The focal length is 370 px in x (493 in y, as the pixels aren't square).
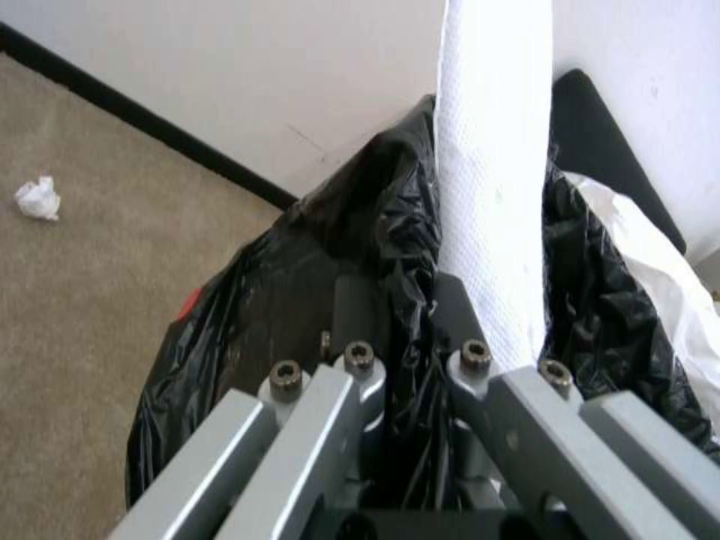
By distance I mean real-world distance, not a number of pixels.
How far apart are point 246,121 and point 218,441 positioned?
1032 millimetres

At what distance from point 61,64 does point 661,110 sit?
188.5cm

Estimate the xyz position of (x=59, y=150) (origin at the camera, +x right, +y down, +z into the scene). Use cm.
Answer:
(-57.6, -17.0, 69.9)

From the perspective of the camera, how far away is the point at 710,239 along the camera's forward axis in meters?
1.774

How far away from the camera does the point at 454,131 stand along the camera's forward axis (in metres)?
0.125

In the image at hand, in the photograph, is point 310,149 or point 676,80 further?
point 676,80

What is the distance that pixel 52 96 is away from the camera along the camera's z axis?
771 millimetres

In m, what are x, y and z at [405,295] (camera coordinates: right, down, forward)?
(0.014, 0.006, 0.105)

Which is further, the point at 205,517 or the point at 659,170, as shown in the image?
the point at 659,170

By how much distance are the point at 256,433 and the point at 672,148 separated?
193.5cm

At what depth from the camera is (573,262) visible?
20.3 centimetres

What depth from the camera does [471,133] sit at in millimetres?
127

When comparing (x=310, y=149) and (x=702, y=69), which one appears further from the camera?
(x=702, y=69)

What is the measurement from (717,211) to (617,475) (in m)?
2.305

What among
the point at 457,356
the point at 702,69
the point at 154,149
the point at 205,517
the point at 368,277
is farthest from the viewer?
the point at 702,69

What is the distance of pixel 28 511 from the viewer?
1.336 ft

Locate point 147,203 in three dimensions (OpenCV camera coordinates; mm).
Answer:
(-440, -101, 758)

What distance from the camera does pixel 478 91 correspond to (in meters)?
0.127

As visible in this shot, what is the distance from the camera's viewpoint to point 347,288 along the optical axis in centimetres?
11.0

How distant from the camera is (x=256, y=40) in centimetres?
92.1

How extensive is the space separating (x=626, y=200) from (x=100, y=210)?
55.99 inches

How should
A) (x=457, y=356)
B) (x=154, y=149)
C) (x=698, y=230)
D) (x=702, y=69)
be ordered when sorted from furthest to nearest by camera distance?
1. (x=698, y=230)
2. (x=702, y=69)
3. (x=154, y=149)
4. (x=457, y=356)

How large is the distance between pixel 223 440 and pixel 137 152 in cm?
92.1
